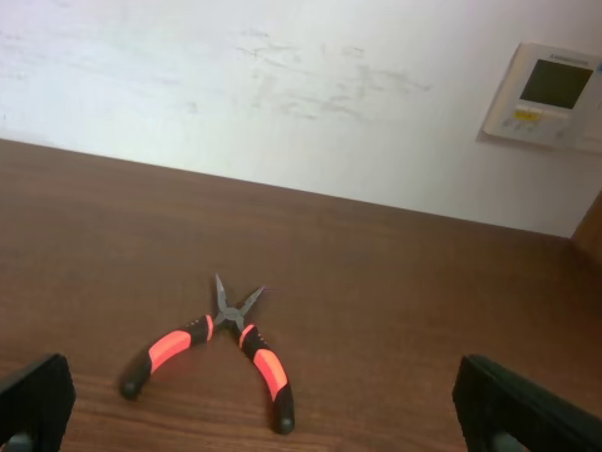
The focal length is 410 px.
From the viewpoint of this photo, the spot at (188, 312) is 350mm away.
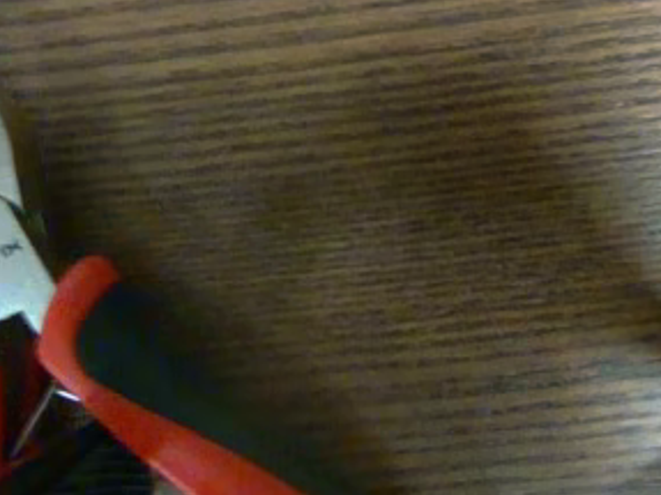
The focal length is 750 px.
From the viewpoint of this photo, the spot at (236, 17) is 93mm away.
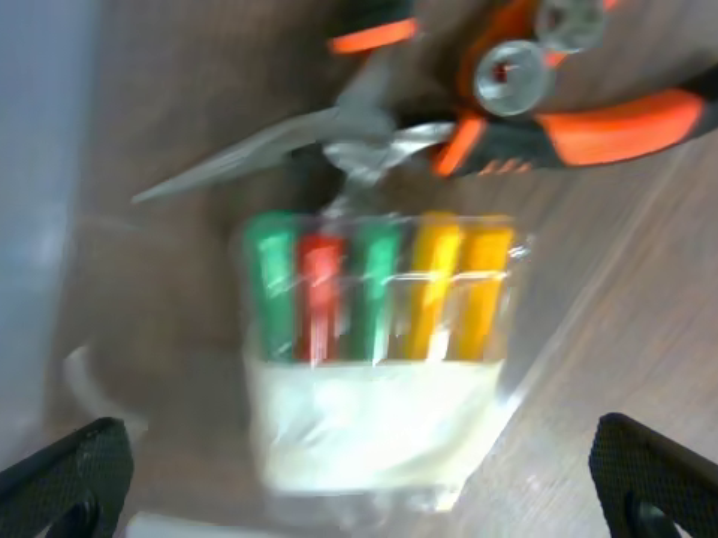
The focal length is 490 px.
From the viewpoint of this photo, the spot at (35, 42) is 116mm away.
